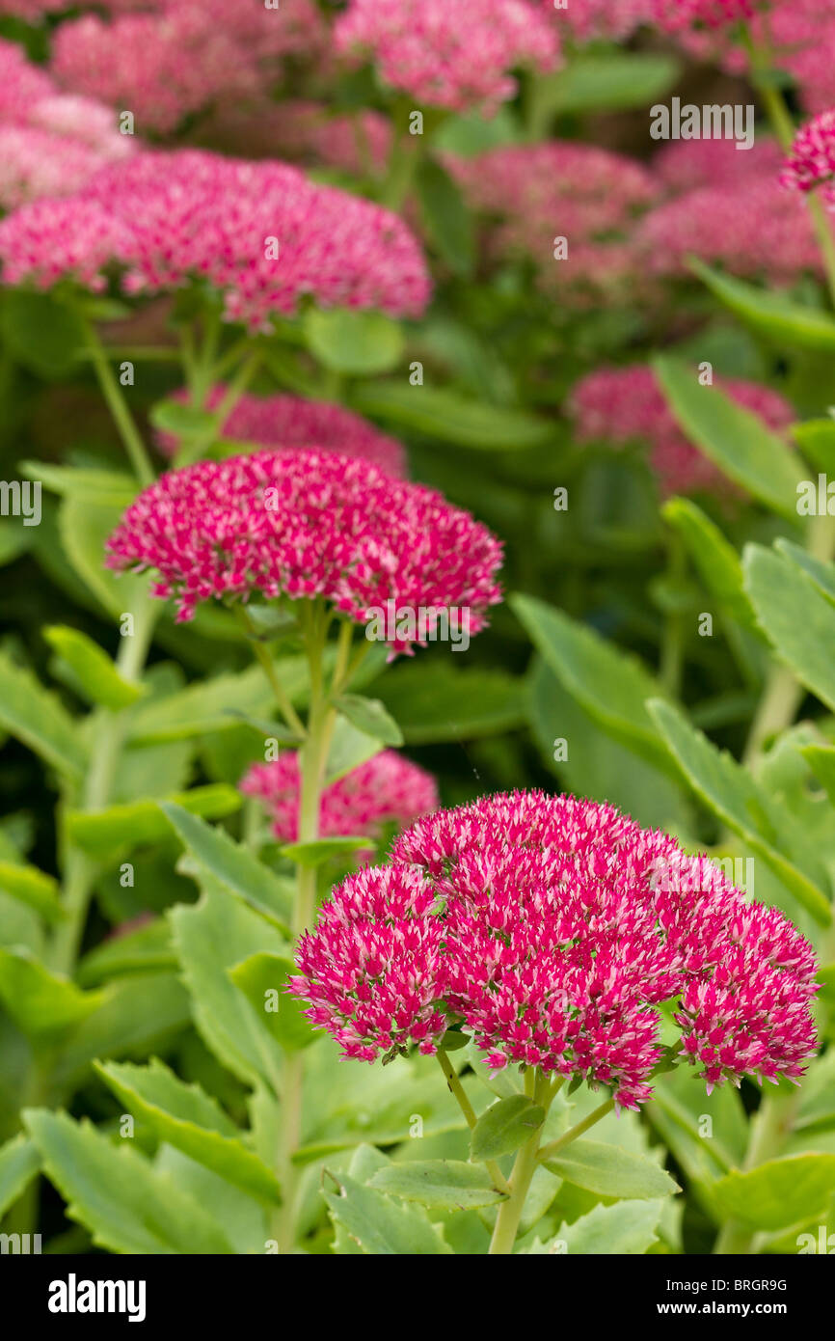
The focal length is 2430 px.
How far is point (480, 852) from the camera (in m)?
0.581
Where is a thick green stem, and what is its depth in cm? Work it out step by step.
Location: (521, 1176)
Edges: (501, 1254), (543, 1076)
Apparent size = √((543 − 501)² + (1254 − 1076)²) = 183 px
Actual size ≈ 4.4 cm
Distance from the camera = focal length × actual size ÷ apparent size = 2430 × 4.4 ÷ 183 = 58.4 cm
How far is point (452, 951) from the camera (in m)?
0.567
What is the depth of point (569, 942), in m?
0.566
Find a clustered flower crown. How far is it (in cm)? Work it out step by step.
Location: (559, 948)
Edges: (318, 924), (813, 980)
Apparent size = √((813 − 318)² + (980 − 924)²) = 498 px
Actual size ≈ 11.7 cm
Distance from the camera = focal length × actual size ÷ apparent size = 2430 × 11.7 ÷ 498 = 57.1 cm
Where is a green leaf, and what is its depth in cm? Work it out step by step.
Location: (120, 1192)
Edges: (23, 1117), (229, 1251)
Apparent size = √((229 − 23)² + (1251 − 1117)²) = 246 px
Actual size ≈ 7.6 cm
Distance from the camera = focal length × actual size ÷ apparent size = 2430 × 7.6 ÷ 246 = 75.1 cm
